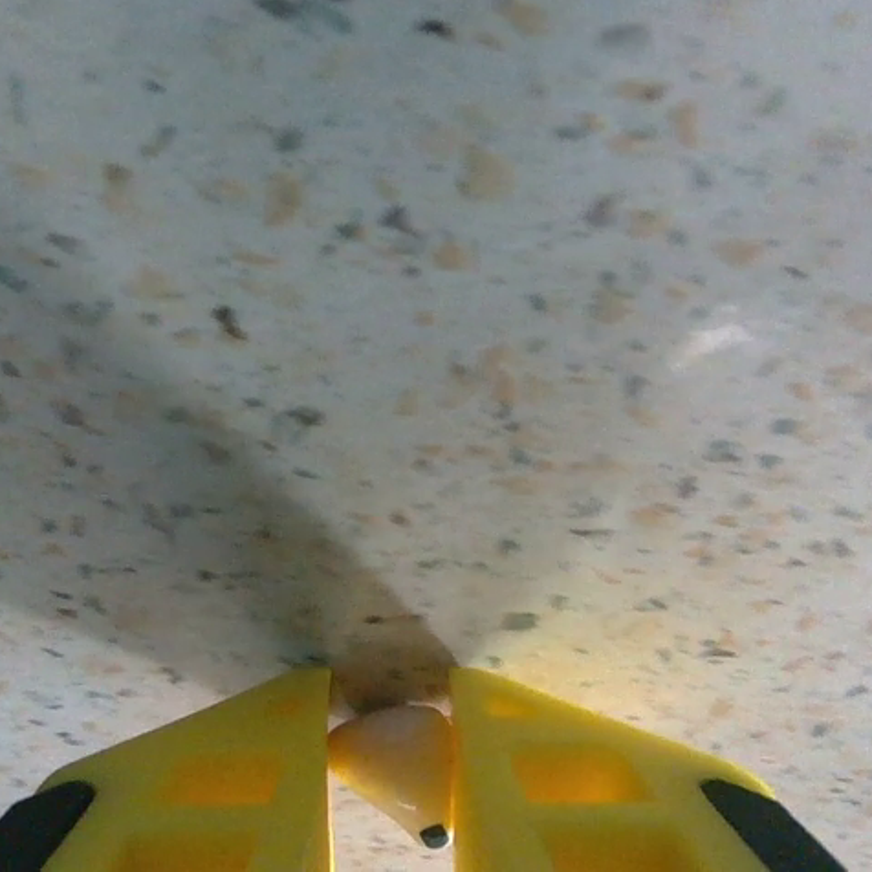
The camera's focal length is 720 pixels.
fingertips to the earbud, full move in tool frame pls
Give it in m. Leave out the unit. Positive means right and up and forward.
[0.000, -0.001, -0.007]

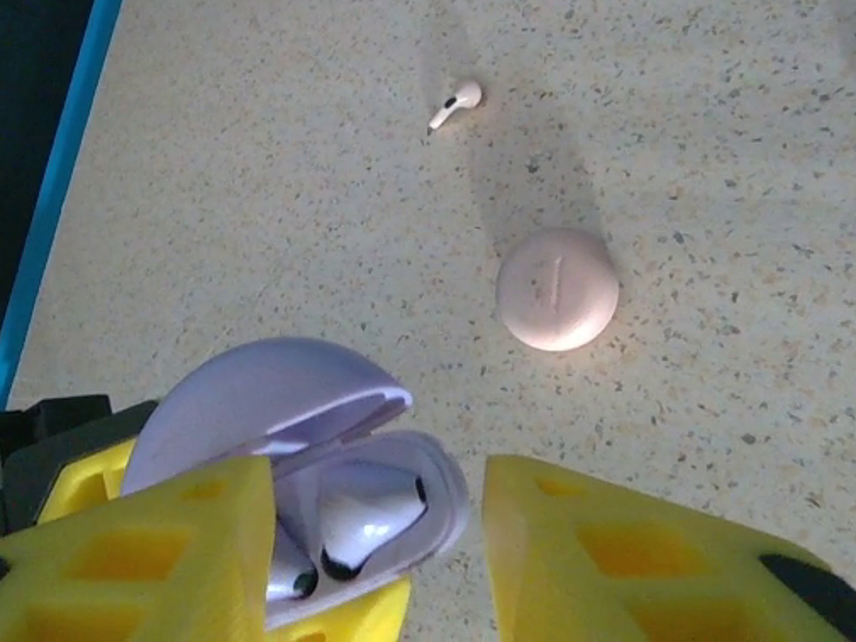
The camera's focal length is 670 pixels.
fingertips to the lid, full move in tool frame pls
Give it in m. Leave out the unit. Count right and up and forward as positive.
[-0.015, 0.010, 0.008]

